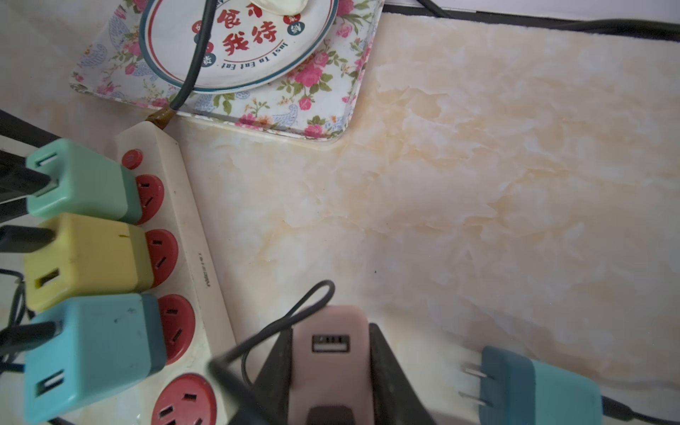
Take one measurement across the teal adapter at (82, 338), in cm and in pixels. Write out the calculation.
Real size ≈ 4.3 cm
Endpoints: (67, 299), (105, 397)
Size in the image = √((105 − 67)² + (397 − 299)²) = 105 px
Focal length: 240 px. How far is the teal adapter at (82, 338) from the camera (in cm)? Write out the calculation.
Distance = focal length × real size ÷ size in the image = 240 × 4.3 ÷ 105 = 9.8 cm
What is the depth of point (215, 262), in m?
0.186
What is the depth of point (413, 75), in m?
0.225
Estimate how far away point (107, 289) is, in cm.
11.9
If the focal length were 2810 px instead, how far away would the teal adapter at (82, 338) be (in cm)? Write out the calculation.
Distance = focal length × real size ÷ size in the image = 2810 × 4.3 ÷ 105 = 115.1 cm
